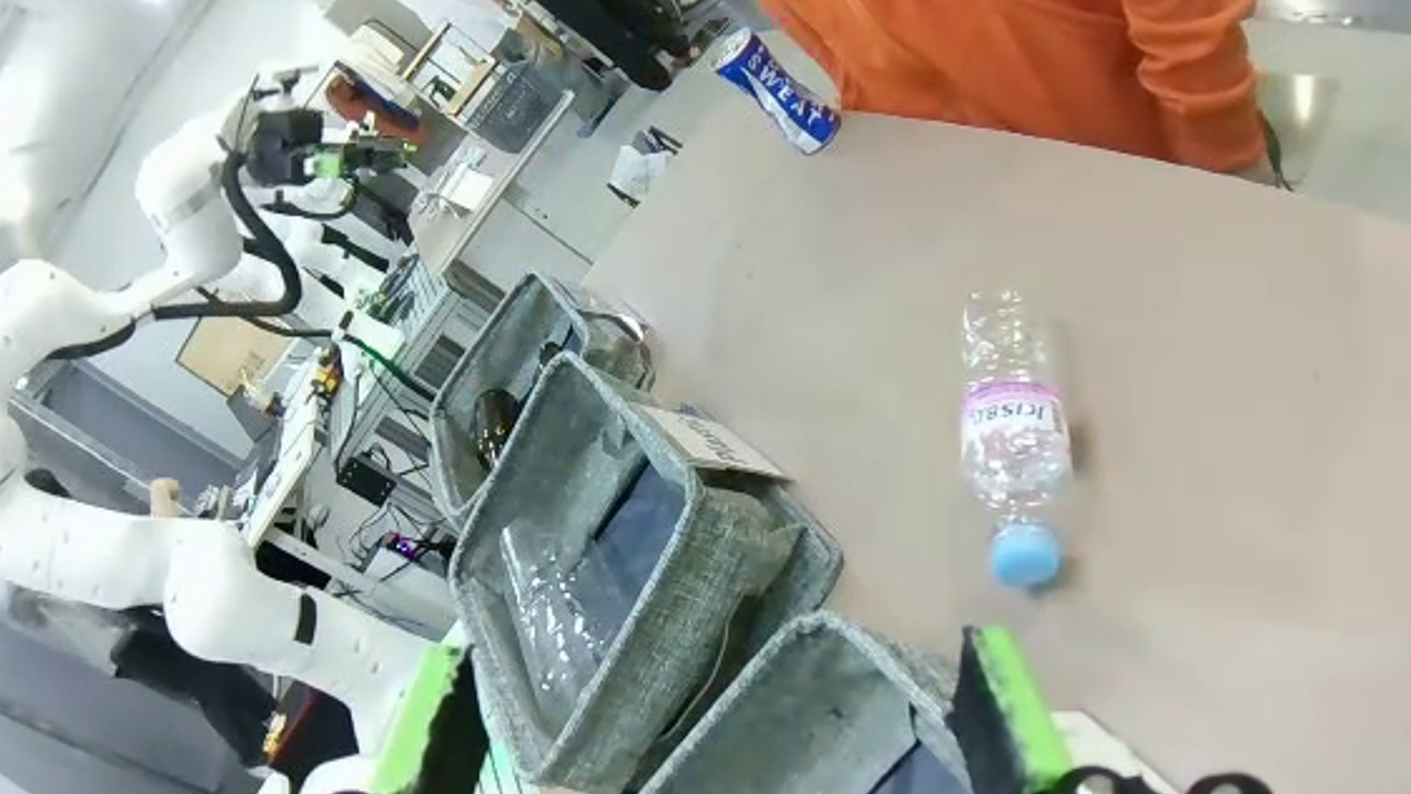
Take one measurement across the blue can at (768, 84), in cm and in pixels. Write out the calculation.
Real size ≈ 14.0 cm
Edges: (724, 41), (830, 144)
Size in the image = √((830 − 724)² + (144 − 41)²) = 148 px
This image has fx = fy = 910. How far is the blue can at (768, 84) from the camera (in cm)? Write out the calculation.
Distance = focal length × real size / size in the image = 910 × 14.0 / 148 = 86.1 cm
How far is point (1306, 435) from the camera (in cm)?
33.8
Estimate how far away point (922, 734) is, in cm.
40.3
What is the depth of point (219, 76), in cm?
482.6
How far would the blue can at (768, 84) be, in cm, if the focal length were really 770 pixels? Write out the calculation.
Distance = focal length × real size / size in the image = 770 × 14.0 / 148 = 72.8 cm
